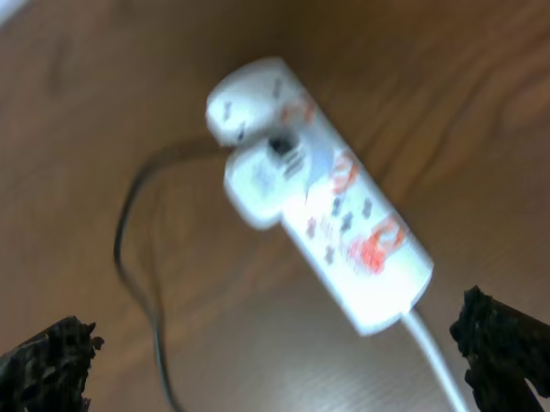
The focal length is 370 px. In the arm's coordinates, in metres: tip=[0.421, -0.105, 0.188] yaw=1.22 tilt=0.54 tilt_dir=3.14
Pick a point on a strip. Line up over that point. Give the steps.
Strip: pixel (343, 230)
Going straight down, the gripper lands at: (311, 268)
Gap right in the picture ≈ 0.024 m
Gap up in the picture ≈ 0.029 m
Picture right, in the arm's axes = (cos(yaw), sin(yaw)) = (cos(1.22), sin(1.22)) = (0.344, 0.939)
Picture up, in the arm's axes = (-sin(yaw), cos(yaw)) = (-0.939, 0.344)
Move = gap right · picture right + gap up · picture up = 0.024 · (0.344, 0.939) + 0.029 · (-0.939, 0.344) = (-0.019, 0.033) m
New position = tip + move = (0.421, -0.105) + (-0.019, 0.033) = (0.402, -0.072) m
Length of the move = √((-0.019)² + 0.033²) = 0.038 m
Lined up to begin with (within 0.02 m)? 0.038 ≥ 0.02, so no
